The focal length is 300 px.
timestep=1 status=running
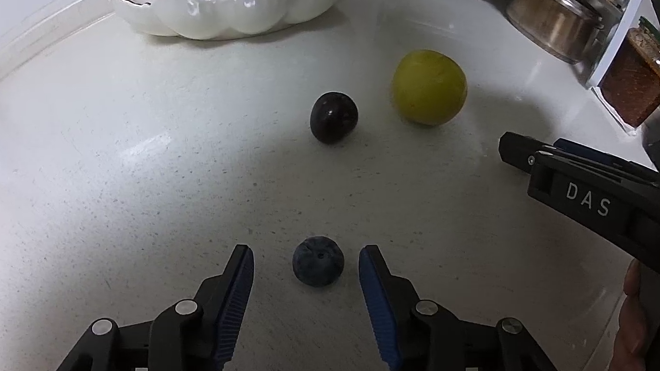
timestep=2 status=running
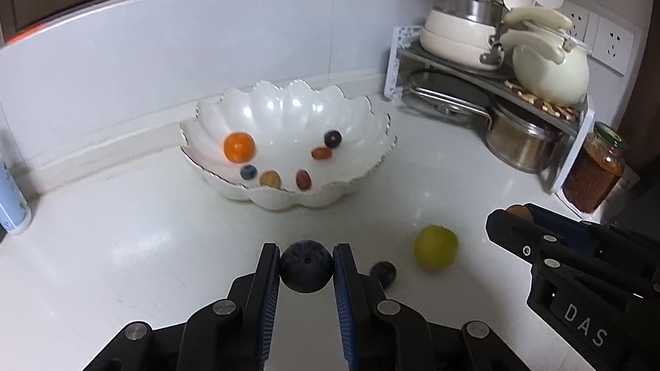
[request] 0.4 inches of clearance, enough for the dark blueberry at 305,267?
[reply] nope
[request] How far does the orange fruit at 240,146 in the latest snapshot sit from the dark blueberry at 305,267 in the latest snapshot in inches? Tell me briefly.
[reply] I'd say 12.2 inches.
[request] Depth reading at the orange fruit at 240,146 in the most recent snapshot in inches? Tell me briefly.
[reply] It's 15.6 inches away.
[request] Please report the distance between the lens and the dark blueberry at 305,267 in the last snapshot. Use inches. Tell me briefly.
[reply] It's roughly 4.3 inches from the lens.
